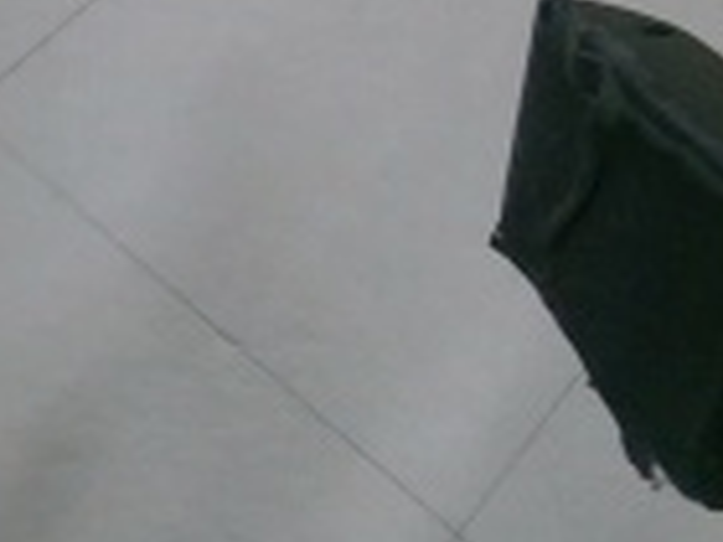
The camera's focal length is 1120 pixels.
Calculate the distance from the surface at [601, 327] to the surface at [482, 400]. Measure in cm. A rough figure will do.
Roughly 6 cm.

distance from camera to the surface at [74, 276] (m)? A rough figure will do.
The depth is 0.16 m.

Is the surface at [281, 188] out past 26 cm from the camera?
No.

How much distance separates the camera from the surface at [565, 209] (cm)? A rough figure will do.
Its depth is about 10 cm.

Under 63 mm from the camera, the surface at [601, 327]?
No.

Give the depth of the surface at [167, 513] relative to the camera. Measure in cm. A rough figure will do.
15 cm from the camera.

